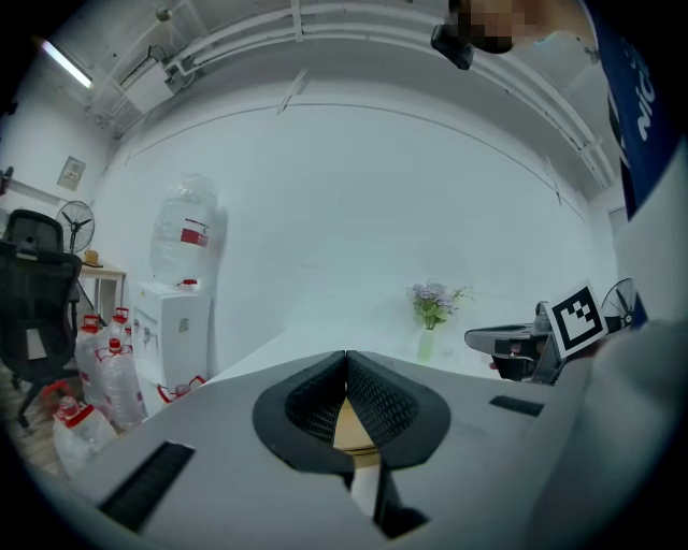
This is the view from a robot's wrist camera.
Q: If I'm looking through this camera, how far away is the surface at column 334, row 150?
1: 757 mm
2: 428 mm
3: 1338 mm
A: 1
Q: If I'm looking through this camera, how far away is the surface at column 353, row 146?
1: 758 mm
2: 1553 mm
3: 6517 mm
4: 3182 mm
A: 1
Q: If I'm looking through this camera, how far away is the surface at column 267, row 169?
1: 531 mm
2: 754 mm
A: 2
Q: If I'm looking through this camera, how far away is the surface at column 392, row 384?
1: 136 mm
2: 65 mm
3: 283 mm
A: 2
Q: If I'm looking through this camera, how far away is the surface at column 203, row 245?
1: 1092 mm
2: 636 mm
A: 2
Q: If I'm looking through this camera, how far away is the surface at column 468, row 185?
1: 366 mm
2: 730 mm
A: 2
